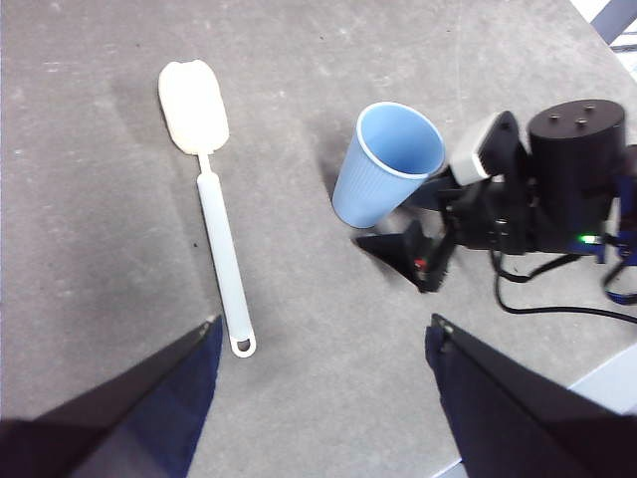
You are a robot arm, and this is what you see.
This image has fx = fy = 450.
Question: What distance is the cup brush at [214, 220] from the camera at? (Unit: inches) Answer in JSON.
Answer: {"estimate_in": 15.4}

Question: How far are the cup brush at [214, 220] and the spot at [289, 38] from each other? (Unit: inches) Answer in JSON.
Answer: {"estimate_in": 12.0}

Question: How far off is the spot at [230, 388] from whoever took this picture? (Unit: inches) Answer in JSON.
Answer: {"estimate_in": 13.9}

